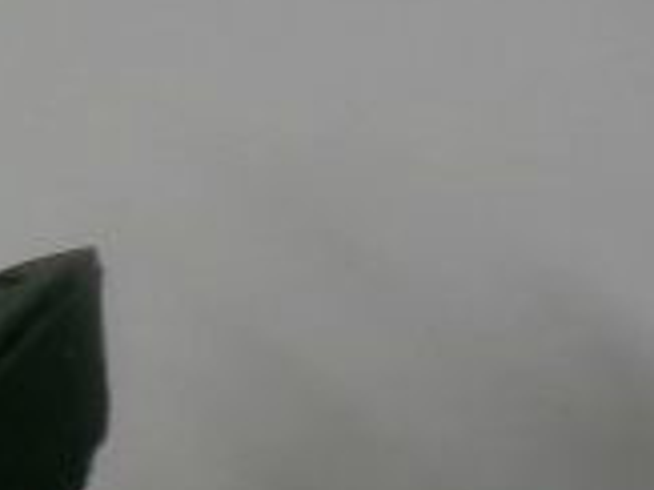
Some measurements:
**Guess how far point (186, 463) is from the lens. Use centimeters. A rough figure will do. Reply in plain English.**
Point (186, 463) has a depth from the camera of 18 cm.

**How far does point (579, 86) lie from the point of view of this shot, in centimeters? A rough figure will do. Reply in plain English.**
Point (579, 86) appears at a camera distance of 23 cm.

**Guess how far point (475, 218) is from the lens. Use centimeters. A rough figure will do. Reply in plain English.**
The distance from the camera to point (475, 218) is 20 cm.

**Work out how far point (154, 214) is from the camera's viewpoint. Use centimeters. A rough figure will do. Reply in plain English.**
From the lens, point (154, 214) is about 21 cm away.

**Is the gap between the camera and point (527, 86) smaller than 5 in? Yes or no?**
No

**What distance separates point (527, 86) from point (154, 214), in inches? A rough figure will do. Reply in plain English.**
distance from point (527, 86) to point (154, 214) is roughly 4 in

